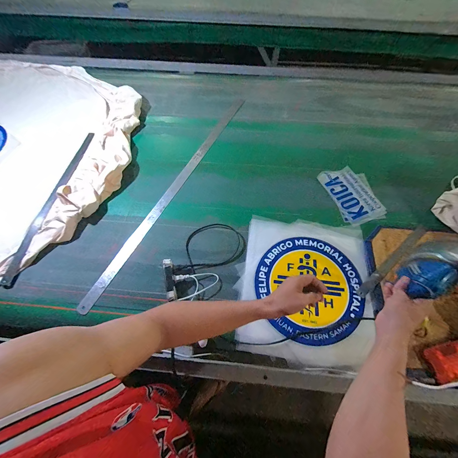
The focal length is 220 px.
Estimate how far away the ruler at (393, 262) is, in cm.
64.4
